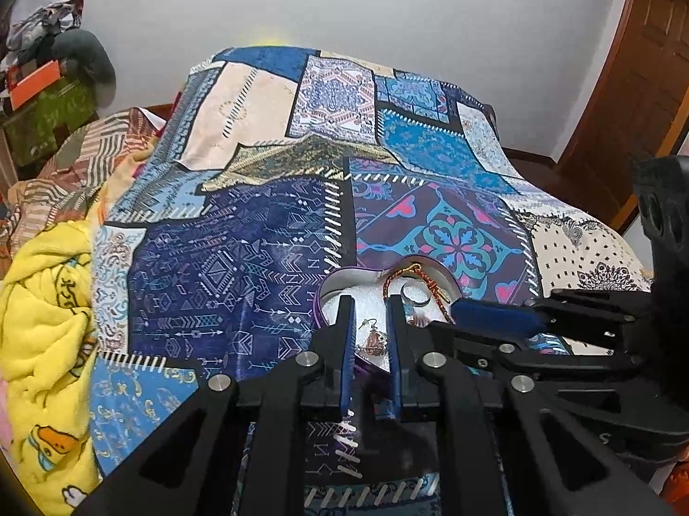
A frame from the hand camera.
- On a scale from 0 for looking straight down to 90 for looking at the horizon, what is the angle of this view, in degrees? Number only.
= 38
